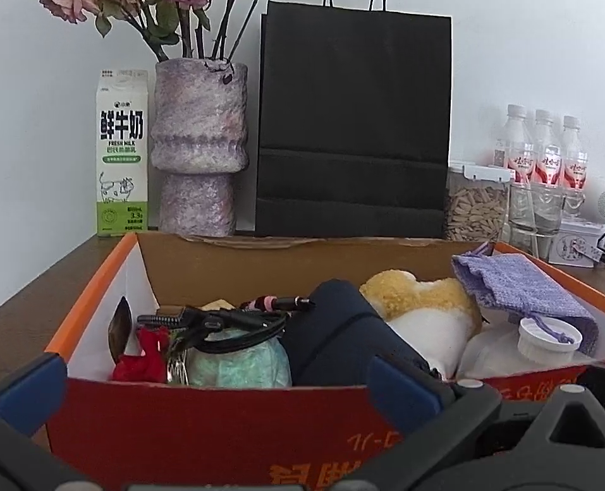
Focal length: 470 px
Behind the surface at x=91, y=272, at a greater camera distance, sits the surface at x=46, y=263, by 10 inches.
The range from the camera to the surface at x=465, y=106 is 28 inches.
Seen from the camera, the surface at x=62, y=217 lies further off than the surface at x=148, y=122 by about 4 inches.
